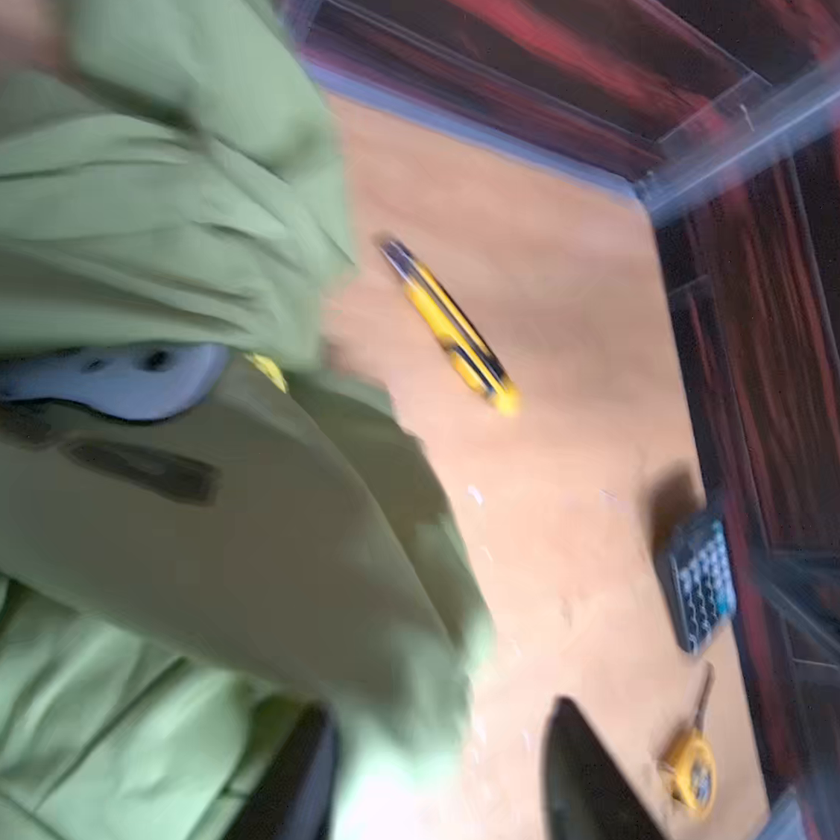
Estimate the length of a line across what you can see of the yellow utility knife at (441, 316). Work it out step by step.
Real span ≈ 16.6 cm
Edges: (385, 239), (512, 413)
Apparent span = √((512 - 385)² + (413 - 239)²) = 215 px
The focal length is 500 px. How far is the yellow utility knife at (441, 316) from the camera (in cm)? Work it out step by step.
Distance from the camera = focal length · real span / apparent span = 500 · 16.6 / 215 = 38.6 cm
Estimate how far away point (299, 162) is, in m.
0.294
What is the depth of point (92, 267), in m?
0.212
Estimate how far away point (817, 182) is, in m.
0.545
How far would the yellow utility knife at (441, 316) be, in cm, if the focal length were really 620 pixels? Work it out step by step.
Distance from the camera = focal length · real span / apparent span = 620 · 16.6 / 215 = 47.9 cm
